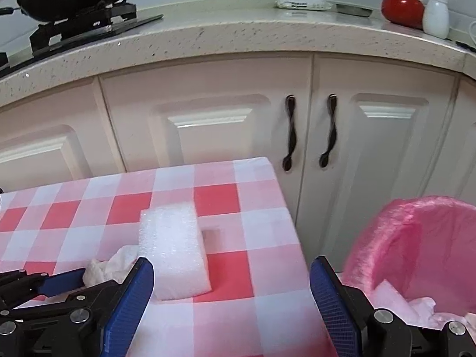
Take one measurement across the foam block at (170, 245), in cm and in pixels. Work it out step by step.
True size ≈ 8.5 cm
Edge pixels: (162, 206), (182, 298)
Apparent size = sqrt((182 - 162)^2 + (298 - 206)^2) = 94 px
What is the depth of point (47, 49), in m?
0.41
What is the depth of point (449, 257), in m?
0.23
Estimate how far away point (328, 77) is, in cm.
33.8
